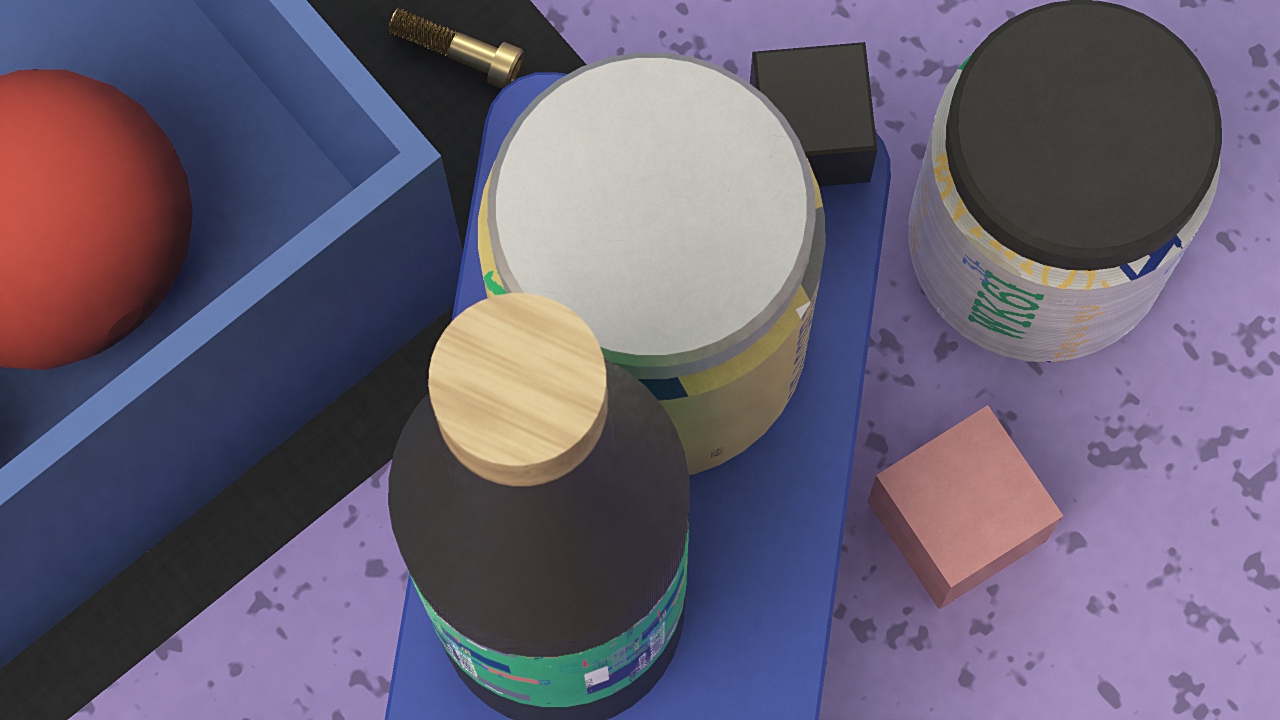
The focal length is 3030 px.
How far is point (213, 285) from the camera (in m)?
0.83
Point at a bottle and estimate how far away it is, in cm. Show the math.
Location: (543, 514)
Endpoints: (389, 506), (688, 506)
Size in the image = 688 − 389 = 299 px
True size ≈ 5.9 cm
Distance from the camera = focal length × true size ÷ size in the image = 3030 × 5.9 ÷ 299 = 59.8 cm
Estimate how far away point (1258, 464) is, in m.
0.82
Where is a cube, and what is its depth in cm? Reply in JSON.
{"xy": [824, 106], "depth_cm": 73.7}
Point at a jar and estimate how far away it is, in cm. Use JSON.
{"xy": [666, 236], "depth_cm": 64.5}
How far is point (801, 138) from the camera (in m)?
0.73
